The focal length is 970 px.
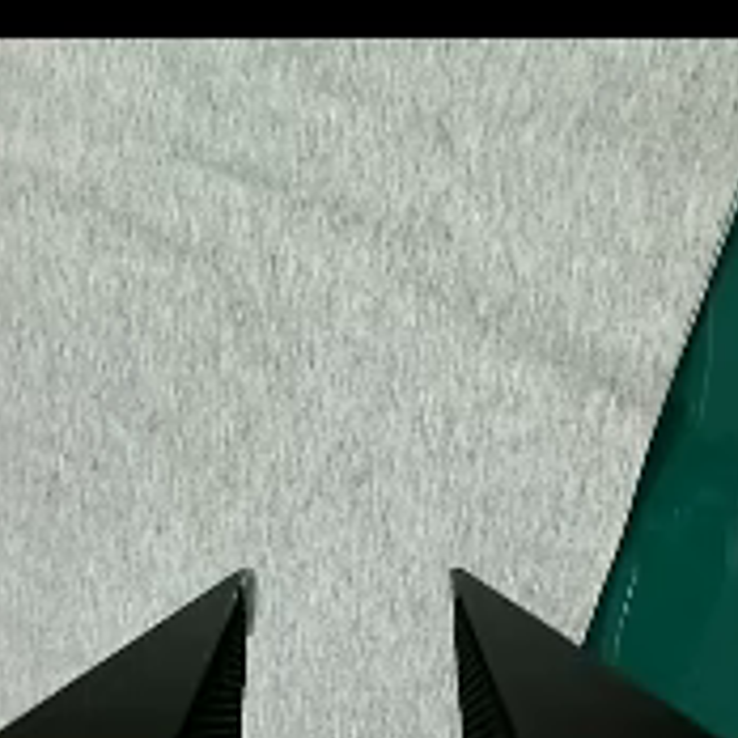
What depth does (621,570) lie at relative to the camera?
303mm

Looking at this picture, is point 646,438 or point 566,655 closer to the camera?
point 566,655

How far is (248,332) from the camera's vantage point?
0.329m

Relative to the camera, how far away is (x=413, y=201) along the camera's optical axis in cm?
31.3

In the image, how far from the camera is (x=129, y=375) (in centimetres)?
34.0

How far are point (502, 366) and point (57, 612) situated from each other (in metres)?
0.188

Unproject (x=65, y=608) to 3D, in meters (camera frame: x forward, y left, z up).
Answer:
(0.351, 0.113, -0.089)

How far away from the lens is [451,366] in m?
0.312

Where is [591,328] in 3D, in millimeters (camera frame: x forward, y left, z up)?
(301, -67, 12)

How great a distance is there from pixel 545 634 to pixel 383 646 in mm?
190

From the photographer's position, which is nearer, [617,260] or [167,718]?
[167,718]

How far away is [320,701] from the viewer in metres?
0.327

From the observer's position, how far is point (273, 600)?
1.082 ft

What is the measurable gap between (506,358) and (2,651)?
0.725 ft

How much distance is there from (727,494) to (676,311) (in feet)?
0.184

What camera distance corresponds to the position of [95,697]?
0.363 ft

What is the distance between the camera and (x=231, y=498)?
13.09 inches

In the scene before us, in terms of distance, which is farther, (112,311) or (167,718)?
(112,311)

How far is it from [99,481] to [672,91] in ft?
0.740

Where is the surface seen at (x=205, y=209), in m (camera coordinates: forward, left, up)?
(0.330, 0.055, 0.054)

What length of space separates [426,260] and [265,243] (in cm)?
5.5
